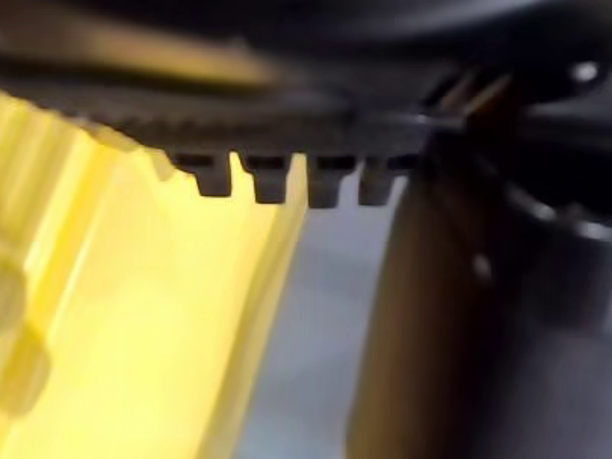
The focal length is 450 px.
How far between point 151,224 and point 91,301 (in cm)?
4.4

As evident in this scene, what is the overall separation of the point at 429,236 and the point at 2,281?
127 millimetres

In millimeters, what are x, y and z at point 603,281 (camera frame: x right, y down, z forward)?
(30, 5, 44)

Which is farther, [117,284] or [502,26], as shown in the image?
[117,284]

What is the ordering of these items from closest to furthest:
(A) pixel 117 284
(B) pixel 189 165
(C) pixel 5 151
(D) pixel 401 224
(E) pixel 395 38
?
(E) pixel 395 38, (D) pixel 401 224, (B) pixel 189 165, (C) pixel 5 151, (A) pixel 117 284

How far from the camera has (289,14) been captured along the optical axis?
0.043 meters

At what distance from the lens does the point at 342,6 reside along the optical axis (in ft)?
0.142

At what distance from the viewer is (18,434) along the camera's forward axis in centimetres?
14.5

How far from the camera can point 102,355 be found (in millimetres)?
187

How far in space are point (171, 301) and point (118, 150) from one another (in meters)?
0.114

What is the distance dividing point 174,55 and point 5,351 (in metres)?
0.126

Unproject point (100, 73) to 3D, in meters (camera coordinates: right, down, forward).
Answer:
(-0.022, -0.016, 0.048)

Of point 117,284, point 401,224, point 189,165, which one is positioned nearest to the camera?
point 401,224

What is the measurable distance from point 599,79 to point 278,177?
0.089 metres

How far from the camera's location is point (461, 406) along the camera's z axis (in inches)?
2.11

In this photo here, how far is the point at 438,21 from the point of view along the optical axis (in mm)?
44

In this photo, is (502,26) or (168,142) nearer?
(502,26)

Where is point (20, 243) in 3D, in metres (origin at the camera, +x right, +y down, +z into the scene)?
(-0.082, 0.004, 0.133)

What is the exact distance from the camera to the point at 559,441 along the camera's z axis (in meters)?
0.049

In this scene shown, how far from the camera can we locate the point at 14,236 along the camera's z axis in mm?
133

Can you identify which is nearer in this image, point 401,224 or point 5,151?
point 401,224

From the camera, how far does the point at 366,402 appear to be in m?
0.074

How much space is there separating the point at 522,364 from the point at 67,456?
0.637ft
